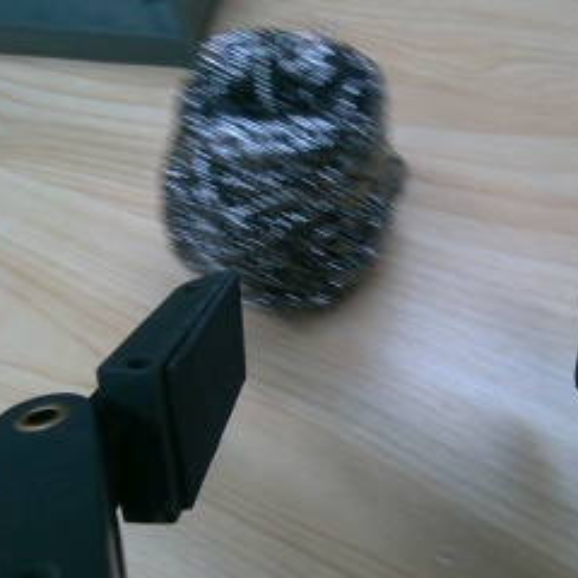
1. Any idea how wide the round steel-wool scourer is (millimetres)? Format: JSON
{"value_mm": 52}
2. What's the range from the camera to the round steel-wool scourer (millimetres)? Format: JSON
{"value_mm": 105}
